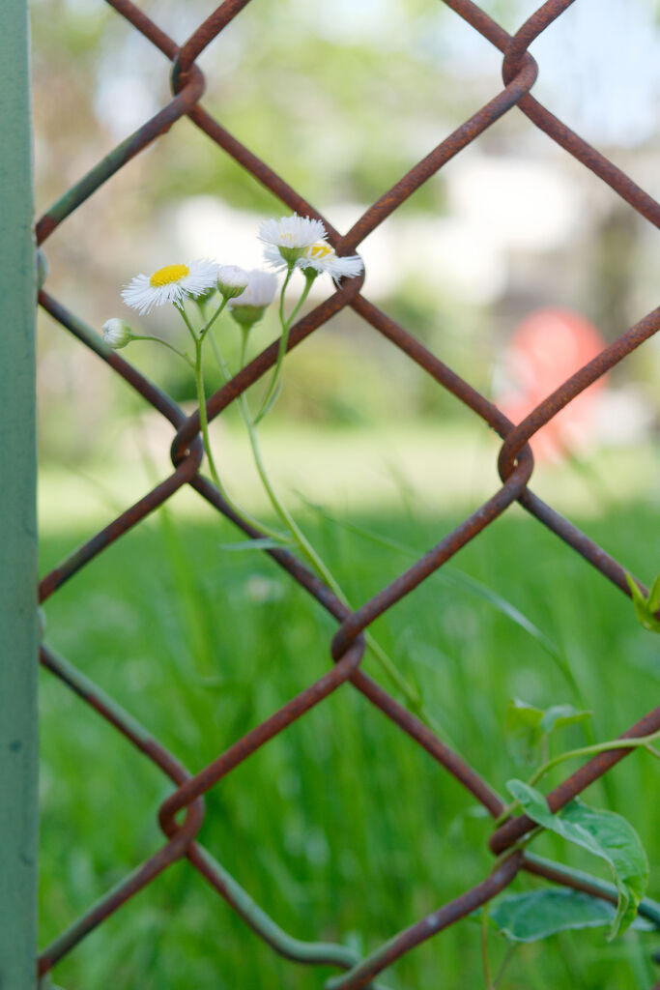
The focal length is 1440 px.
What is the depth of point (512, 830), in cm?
30.4
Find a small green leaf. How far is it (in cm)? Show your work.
Position in the image: (551, 913)
Endpoints: (488, 915), (652, 924)
Size in pixels = √((652 - 488)² + (924 - 915)²) = 164 px
True size ≈ 3.6 cm
Depth = focal length · true size / size in pixels = 1440 · 3.6 / 164 = 31.6 cm
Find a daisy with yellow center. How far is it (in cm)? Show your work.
Position in the image: (170, 285)
Endpoints: (123, 299), (217, 270)
Size in pixels = √((217 - 123)² + (299 - 270)²) = 98 px
True size ≈ 2.0 cm
Depth = focal length · true size / size in pixels = 1440 · 2.0 / 98 = 29.4 cm
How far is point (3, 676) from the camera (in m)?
0.300
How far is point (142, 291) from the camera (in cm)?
28.4
